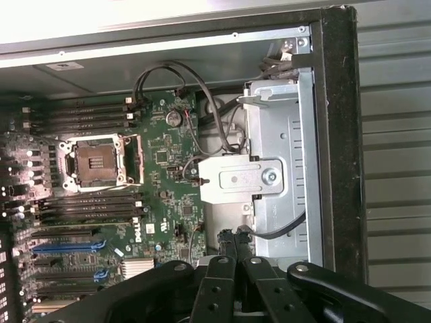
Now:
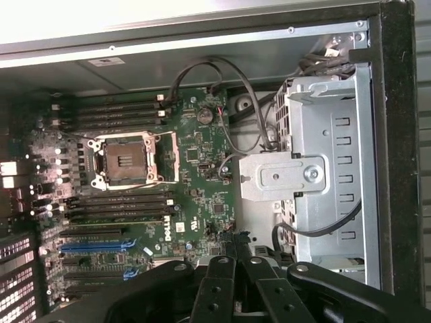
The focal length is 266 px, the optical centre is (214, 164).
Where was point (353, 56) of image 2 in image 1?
[295, 61]
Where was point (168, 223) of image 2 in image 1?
[138, 224]
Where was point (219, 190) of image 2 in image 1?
[188, 192]
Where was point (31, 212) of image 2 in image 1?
[3, 214]
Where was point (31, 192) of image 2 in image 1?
[3, 194]
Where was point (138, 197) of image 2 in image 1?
[108, 199]
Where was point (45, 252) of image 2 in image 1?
[18, 253]
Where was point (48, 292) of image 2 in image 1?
[21, 293]
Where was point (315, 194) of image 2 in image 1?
[273, 196]
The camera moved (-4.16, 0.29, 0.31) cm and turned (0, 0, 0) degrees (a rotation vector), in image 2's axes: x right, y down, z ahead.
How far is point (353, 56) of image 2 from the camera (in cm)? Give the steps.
In image 1: (295, 61)
Lens distortion: small
With the camera's turn undone = (295, 61) rotated by (0, 0, 0) degrees = (295, 61)
Parallax in x = 295 - 353 = -58 px
Pixels from centre = 295 - 214 = 81 px
Depth = (focal length · move right - pixels from centre · move ahead) / parallax = (266 · (-4.16) - 81 · 0.31) / (-58) = (-1106.56 - 25.11) / (-58) = -1131.67 / (-58) = 19.5 cm
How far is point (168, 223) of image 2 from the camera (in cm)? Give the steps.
In image 1: (138, 224)
Lens distortion: small
With the camera's turn undone = (138, 224) rotated by (0, 0, 0) degrees = (138, 224)
Parallax in x = 138 - 168 = -30 px
Pixels from centre = 138 - 214 = -76 px
Depth = (focal length · move right - pixels from centre · move ahead) / parallax = (266 · (-4.16) - (-76) · 0.31) / (-30) = (-1106.56 - (-23.56)) / (-30) = -1083 / (-30) = 36.1 cm
